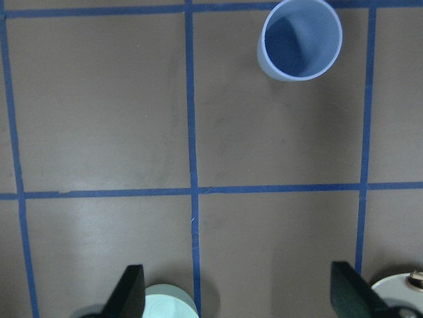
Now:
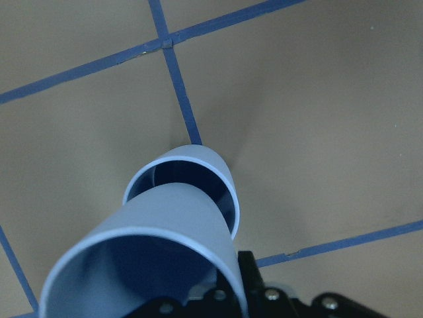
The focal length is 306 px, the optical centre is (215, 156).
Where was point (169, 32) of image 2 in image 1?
[4, 9]
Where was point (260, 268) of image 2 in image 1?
[40, 199]
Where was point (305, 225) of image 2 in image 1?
[77, 173]
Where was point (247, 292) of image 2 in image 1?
on the gripper
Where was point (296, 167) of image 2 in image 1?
[77, 129]
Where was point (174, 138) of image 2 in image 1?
out of view
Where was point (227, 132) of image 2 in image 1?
[32, 90]
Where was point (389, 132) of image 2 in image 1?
[142, 119]
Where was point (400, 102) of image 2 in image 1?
[152, 101]
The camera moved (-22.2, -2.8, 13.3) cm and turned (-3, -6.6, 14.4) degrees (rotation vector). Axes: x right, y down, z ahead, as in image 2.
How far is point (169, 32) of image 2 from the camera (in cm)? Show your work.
In image 1: (4, 9)
Lens distortion: small
Without the rotation = (4, 9) rotated by (3, 6.6, -14.4) degrees = (19, 51)
Disparity in x = 19 - 169 = -150 px
Pixels from centre = 19 - 215 = -196 px
Depth = (focal length * move right - pixels from centre * move ahead) / disparity = (306 * (-22.2) - (-196) * 13.3) / (-150) = (-6793.2 - (-2606.8)) / (-150) = -4186.4 / (-150) = 27.9 cm
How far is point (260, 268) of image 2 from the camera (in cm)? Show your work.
In image 1: (40, 199)
Lens distortion: small
Without the rotation = (40, 199) rotated by (3, 6.6, -14.4) degrees = (98, 216)
Disparity in x = 98 - 260 = -162 px
Pixels from centre = 98 - 215 = -117 px
Depth = (focal length * move right - pixels from centre * move ahead) / disparity = (306 * (-22.2) - (-117) * 13.3) / (-162) = (-6793.2 - (-1556.1)) / (-162) = -5237.1 / (-162) = 32.3 cm
